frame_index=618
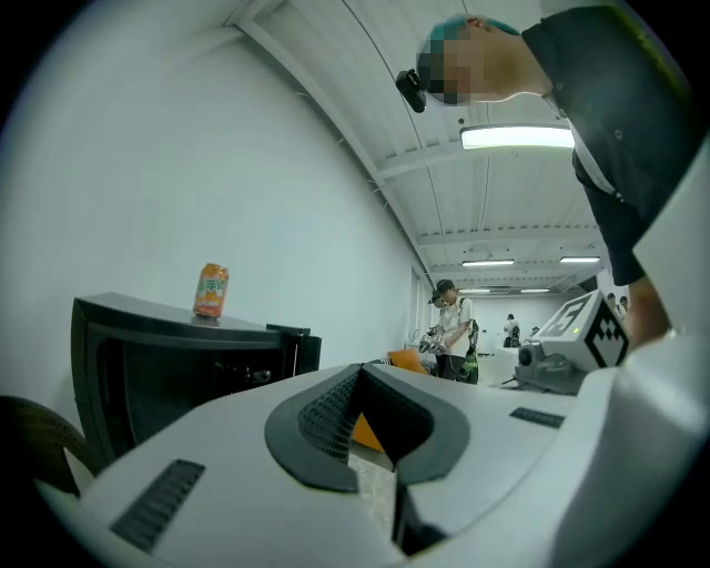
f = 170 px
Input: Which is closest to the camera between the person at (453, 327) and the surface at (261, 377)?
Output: The surface at (261, 377).
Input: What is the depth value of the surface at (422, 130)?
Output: Approximately 1.3 m.
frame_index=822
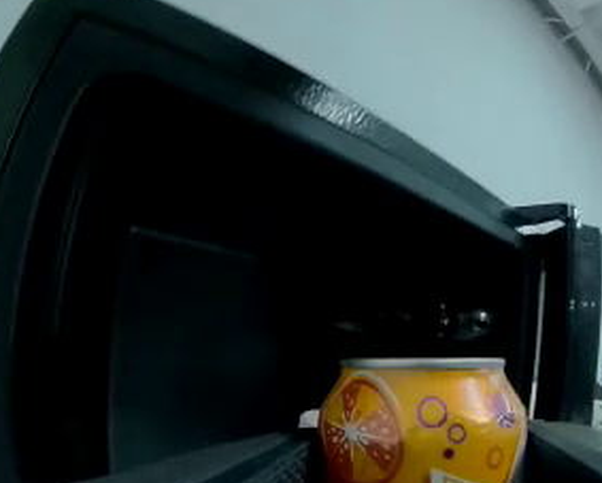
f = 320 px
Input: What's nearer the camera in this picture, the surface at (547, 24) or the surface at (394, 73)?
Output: The surface at (394, 73).
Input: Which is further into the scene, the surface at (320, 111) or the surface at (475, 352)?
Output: The surface at (475, 352).
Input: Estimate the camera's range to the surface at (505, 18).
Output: Approximately 1.2 m.
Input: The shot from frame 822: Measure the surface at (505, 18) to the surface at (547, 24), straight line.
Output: Approximately 0.6 m.
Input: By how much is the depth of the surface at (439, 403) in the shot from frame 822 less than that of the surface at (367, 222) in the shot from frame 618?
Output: 1.8 m.
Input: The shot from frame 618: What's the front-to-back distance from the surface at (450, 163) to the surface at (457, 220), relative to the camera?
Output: Approximately 1.0 m.
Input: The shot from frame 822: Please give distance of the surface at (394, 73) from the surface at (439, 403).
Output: Approximately 1.0 m.
